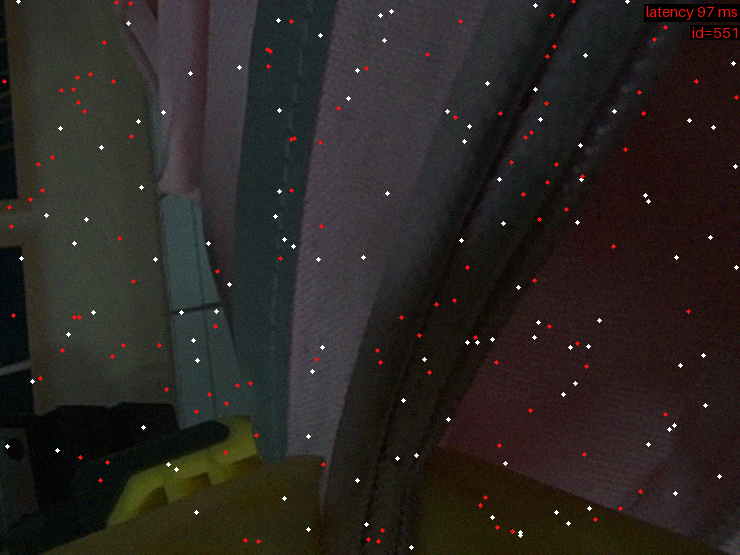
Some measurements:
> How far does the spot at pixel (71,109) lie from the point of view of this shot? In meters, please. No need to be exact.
About 0.73m
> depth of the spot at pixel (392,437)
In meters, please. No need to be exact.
About 0.08m
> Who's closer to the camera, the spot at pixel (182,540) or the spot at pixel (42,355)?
The spot at pixel (182,540)
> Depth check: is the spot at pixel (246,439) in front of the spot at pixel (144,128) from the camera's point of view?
Yes
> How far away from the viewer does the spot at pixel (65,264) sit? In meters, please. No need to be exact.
About 0.72m
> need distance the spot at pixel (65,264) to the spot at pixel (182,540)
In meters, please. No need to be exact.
About 0.70m
